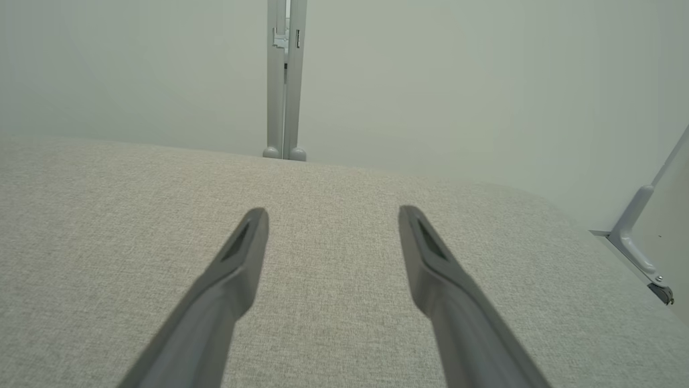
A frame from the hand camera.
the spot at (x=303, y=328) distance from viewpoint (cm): 22.0
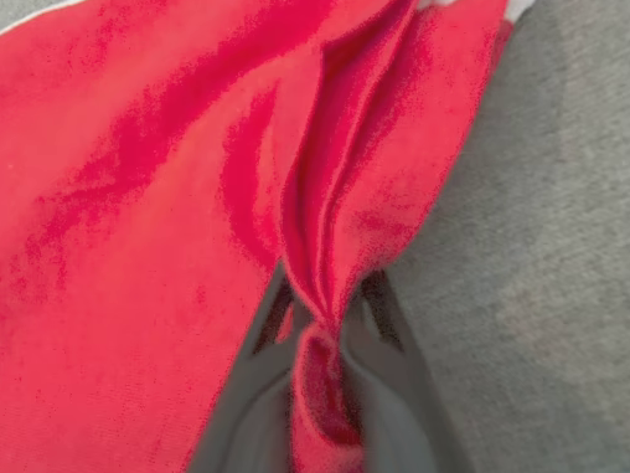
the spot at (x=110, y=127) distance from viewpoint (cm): 14.3
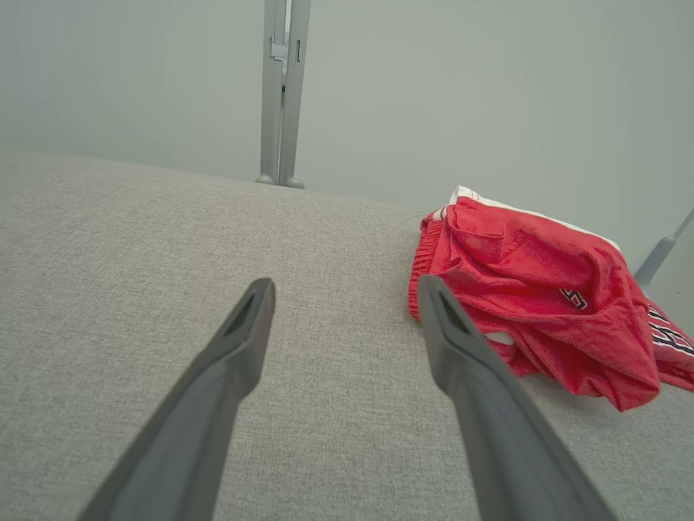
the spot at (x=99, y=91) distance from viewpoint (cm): 63.6
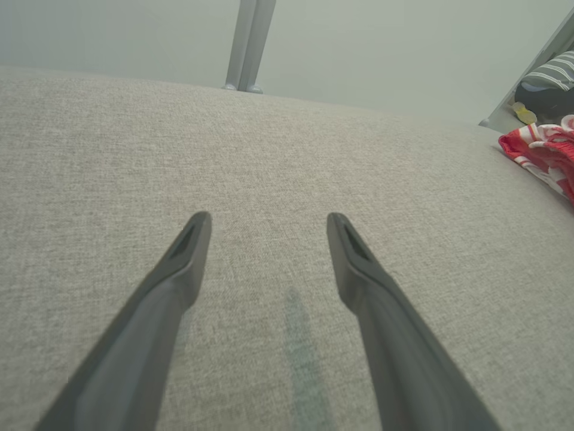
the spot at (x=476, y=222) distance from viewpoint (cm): 22.3
